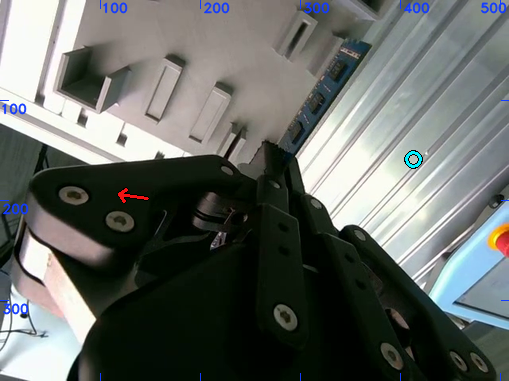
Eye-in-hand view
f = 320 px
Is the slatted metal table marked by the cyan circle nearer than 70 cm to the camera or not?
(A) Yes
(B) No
A
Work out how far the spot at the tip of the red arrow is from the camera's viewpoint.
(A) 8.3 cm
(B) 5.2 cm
A
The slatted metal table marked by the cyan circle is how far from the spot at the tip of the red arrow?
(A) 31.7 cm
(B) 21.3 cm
A
